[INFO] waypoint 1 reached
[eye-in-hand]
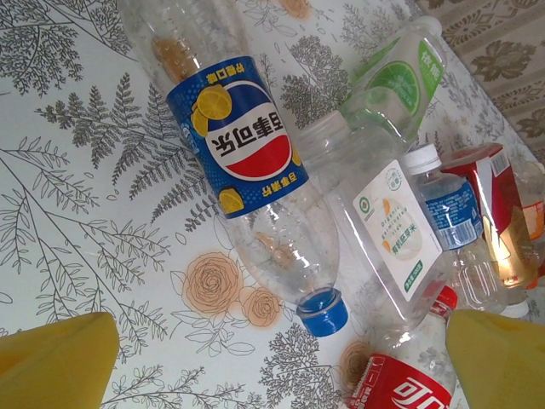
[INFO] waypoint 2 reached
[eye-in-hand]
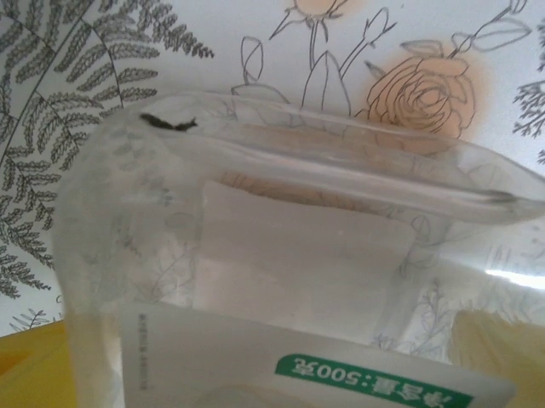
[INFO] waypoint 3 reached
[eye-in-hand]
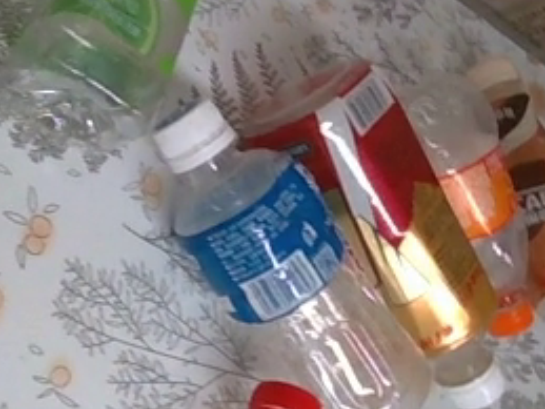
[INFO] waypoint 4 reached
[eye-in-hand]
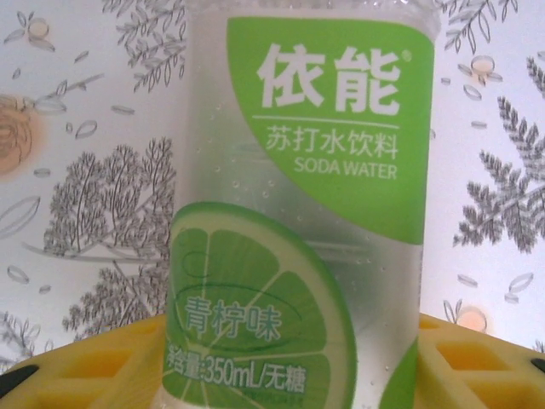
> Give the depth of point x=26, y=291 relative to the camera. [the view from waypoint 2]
Roughly 0.125 metres from the viewpoint.
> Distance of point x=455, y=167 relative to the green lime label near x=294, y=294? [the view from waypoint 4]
About 0.089 metres.
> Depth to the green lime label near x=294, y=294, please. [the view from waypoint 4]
0.057 metres or so.
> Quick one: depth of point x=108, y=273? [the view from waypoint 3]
Estimated at 0.345 metres.
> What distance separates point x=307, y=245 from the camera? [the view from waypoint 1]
0.193 metres from the camera.
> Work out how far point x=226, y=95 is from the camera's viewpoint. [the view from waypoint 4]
Somewhere near 0.061 metres.
